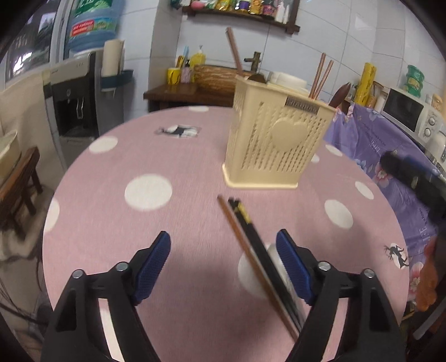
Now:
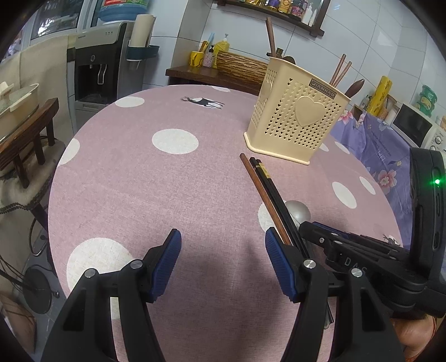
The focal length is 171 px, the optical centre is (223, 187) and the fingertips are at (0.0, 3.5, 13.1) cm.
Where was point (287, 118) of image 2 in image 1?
[264, 147]
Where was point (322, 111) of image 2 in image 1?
[305, 130]
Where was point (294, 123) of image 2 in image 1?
[274, 151]
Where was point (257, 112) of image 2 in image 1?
[230, 144]
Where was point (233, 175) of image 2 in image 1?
[209, 226]
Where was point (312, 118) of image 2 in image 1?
[294, 141]
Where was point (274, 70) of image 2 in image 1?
[241, 95]
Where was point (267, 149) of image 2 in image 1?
[247, 182]
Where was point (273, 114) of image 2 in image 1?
[247, 146]
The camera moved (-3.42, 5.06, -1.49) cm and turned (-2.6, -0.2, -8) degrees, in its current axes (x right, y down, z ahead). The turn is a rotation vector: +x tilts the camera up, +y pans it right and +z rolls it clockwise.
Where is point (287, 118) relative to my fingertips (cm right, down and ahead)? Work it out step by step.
In image 1: (264, 147)
Lens distortion: too large to triangulate
Depth by eye ≈ 23.3 cm
Right of the camera ≈ 9.7 cm
Down from the camera ≈ -10.5 cm
From the fingertips = (right, down, depth) − fingertips = (9.7, -10.5, 23.3) − (0.0, 3.5, 13.1) = (9.7, -14.0, 10.2) cm
If I closed now, would that point be between the fingertips? no
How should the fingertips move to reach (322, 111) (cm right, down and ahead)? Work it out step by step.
In image 1: (305, 130)
Lens distortion: too large to triangulate
Depth by eye ≈ 21.8 cm
Right of the camera ≈ 15.7 cm
Down from the camera ≈ -12.0 cm
From the fingertips = (right, down, depth) − fingertips = (15.7, -12.0, 21.8) − (0.0, 3.5, 13.1) = (15.7, -15.5, 8.7) cm
If I closed now, would that point be between the fingertips? no
